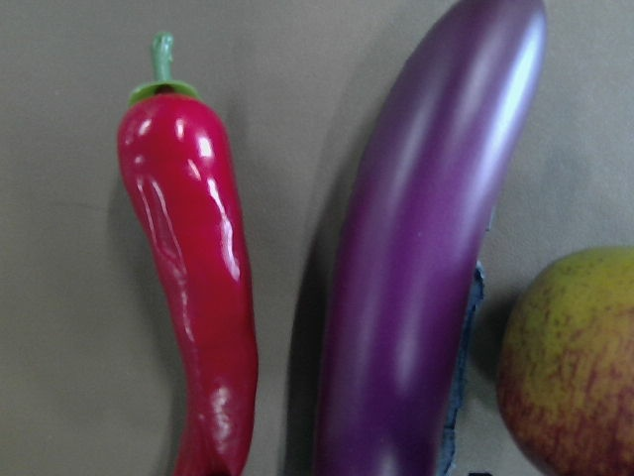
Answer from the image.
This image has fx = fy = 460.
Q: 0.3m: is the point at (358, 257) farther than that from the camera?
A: No
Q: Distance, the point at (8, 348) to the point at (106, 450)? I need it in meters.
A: Approximately 0.050m
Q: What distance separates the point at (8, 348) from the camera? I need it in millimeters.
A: Approximately 163mm
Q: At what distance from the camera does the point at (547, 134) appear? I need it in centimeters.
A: Approximately 16.4cm
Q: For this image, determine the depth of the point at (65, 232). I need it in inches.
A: Approximately 6.4in
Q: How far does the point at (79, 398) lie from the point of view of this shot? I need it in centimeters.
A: Approximately 16.4cm
